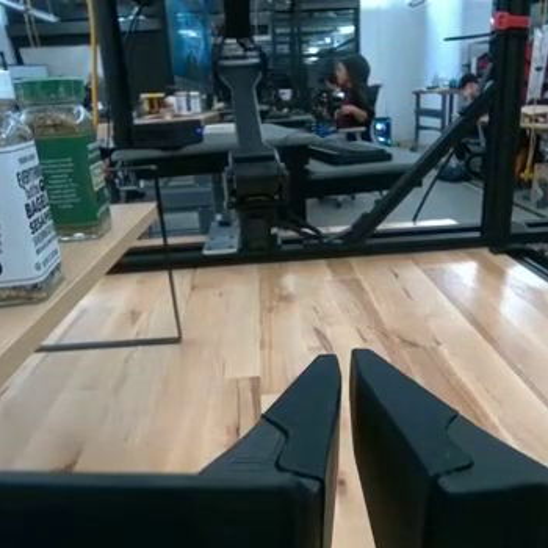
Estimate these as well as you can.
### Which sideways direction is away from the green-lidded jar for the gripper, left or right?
Right

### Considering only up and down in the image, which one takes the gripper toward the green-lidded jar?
Up

